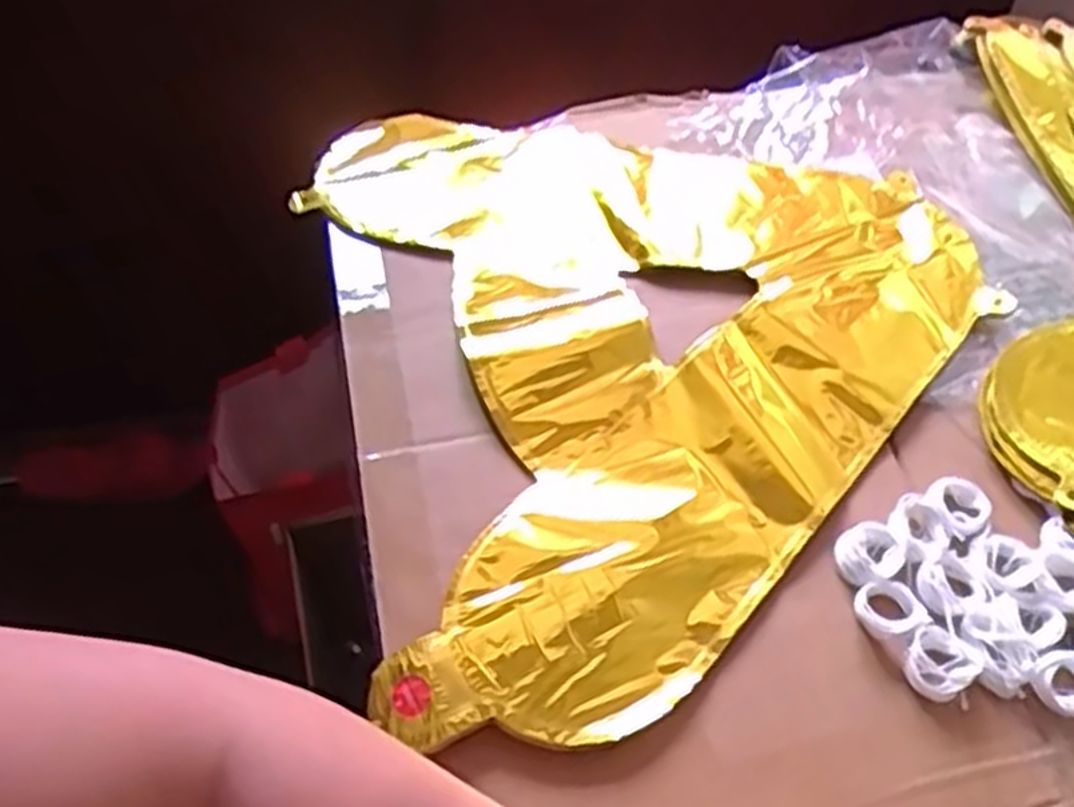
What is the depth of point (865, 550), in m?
0.426
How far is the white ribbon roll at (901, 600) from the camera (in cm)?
41.3
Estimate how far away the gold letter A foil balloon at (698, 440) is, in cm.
51.1
